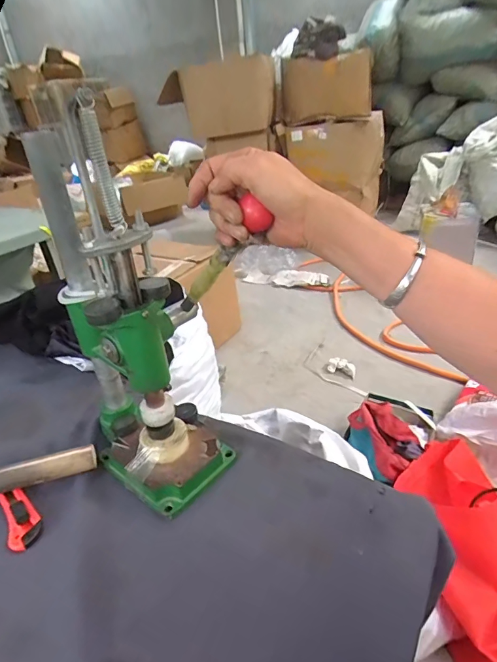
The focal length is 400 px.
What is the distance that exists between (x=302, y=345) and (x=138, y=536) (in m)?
1.282

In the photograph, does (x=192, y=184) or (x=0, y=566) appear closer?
(x=192, y=184)

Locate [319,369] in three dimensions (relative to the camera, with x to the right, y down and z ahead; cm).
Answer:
(26.3, 14.2, 148.2)

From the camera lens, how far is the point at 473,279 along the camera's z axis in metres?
0.332

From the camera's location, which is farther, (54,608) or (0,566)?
(0,566)

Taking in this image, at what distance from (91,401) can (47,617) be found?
310mm

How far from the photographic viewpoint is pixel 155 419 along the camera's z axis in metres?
0.460

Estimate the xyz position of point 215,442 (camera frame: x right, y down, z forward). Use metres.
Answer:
(-0.041, 0.140, 0.501)

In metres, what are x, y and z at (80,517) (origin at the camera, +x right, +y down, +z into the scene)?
(-0.189, 0.209, 0.448)

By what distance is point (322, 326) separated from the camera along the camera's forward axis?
1.718m

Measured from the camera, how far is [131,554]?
1.329 feet

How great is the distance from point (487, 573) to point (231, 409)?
0.797 metres

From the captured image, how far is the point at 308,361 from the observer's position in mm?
1554

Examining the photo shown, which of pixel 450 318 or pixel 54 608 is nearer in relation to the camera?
pixel 450 318

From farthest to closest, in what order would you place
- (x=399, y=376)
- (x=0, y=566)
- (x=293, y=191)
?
(x=399, y=376)
(x=0, y=566)
(x=293, y=191)

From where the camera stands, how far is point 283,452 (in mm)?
517

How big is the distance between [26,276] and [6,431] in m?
0.513

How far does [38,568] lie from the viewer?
40.3 centimetres

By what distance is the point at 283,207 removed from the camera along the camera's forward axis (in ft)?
1.086

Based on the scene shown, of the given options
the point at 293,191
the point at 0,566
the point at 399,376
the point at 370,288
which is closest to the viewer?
the point at 293,191

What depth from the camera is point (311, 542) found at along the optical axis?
1.327ft

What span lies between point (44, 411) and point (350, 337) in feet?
4.123

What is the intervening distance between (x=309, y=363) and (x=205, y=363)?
2.496 feet
